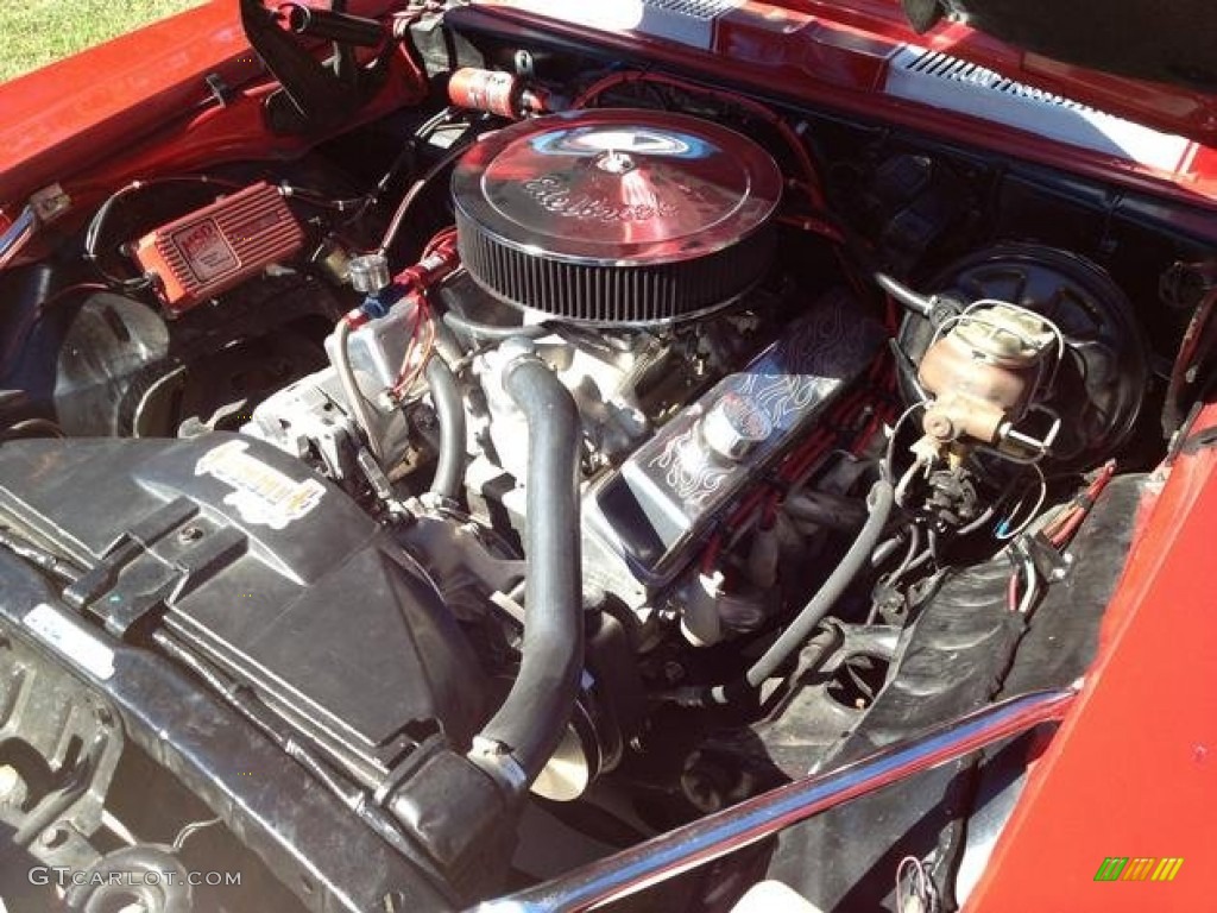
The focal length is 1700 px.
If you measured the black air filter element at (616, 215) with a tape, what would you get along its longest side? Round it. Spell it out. one foot
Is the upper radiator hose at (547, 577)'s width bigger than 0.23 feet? no
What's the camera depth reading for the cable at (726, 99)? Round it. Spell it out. seven feet
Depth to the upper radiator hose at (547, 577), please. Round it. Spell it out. five feet
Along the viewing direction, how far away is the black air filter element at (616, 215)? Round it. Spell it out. six feet
